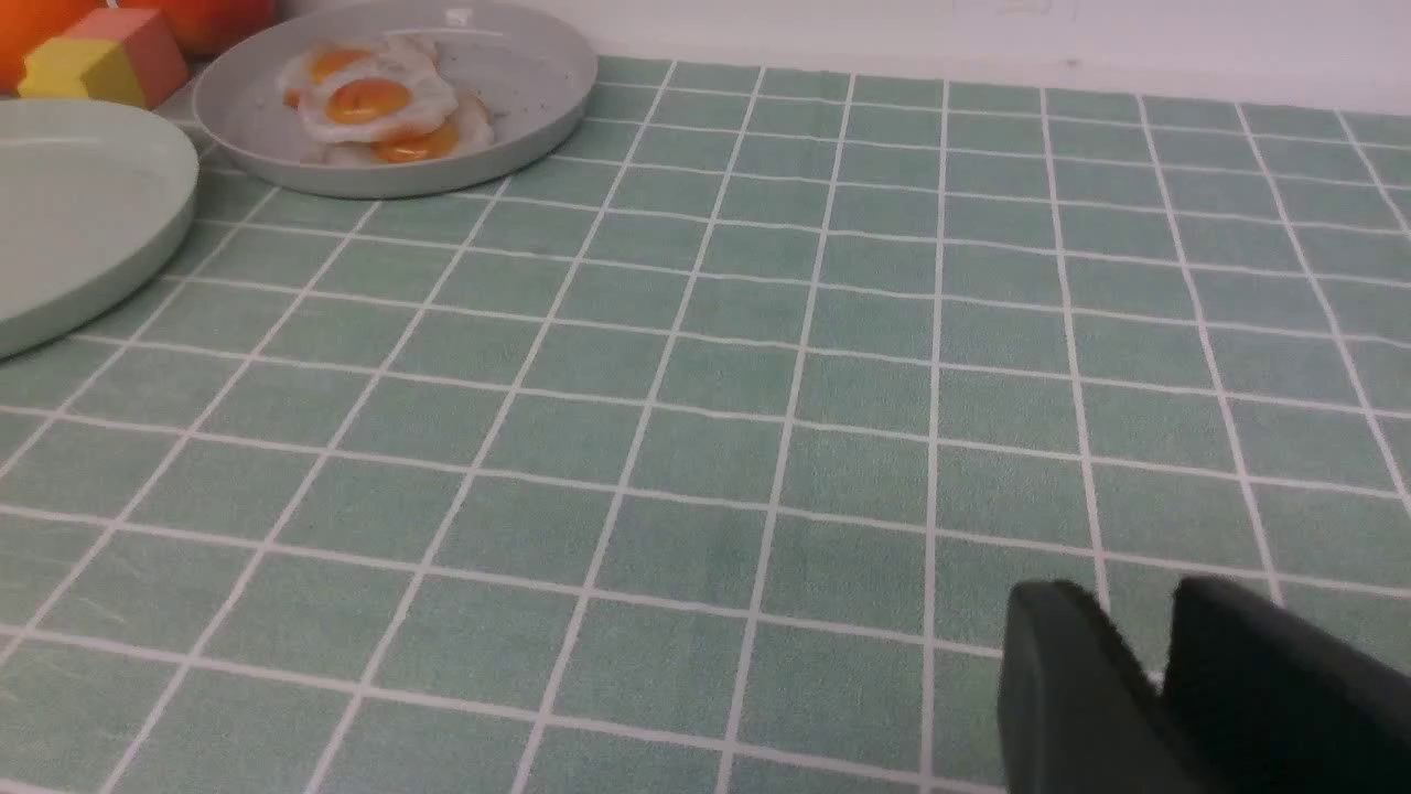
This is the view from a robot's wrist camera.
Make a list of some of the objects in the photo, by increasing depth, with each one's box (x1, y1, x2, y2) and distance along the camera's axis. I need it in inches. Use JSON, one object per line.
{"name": "white plate", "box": [0, 99, 198, 357], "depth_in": 16.8}
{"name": "fried egg", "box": [298, 52, 459, 143], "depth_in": 18.2}
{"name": "fried egg", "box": [323, 94, 494, 167], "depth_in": 18.4}
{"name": "yellow and red block", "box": [19, 8, 189, 109], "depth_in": 18.8}
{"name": "fried egg", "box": [277, 35, 439, 108], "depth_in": 20.4}
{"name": "gray plate", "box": [194, 0, 597, 198], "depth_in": 20.8}

